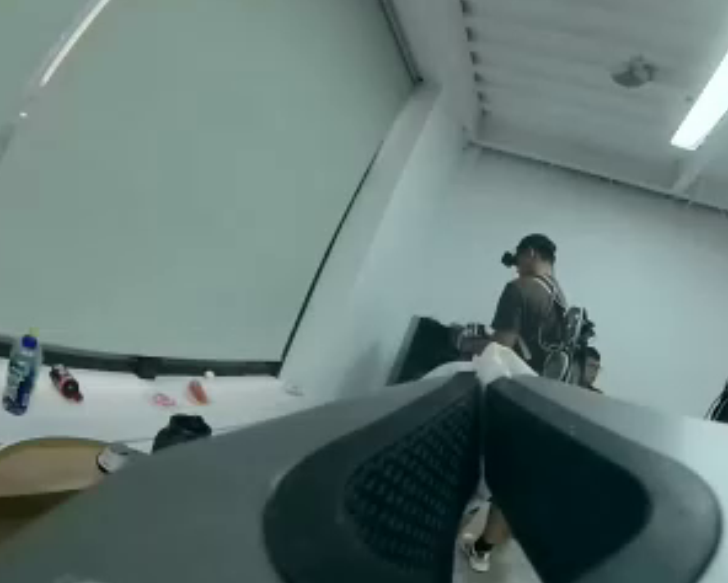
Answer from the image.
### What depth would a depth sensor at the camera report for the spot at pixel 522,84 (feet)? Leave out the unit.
7.7

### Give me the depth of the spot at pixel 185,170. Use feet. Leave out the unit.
4.4

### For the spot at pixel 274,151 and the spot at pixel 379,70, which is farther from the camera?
spot at pixel 379,70

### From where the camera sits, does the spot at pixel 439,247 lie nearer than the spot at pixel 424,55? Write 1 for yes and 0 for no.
0

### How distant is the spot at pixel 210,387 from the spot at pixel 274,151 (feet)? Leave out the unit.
3.7

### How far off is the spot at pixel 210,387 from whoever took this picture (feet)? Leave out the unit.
5.9

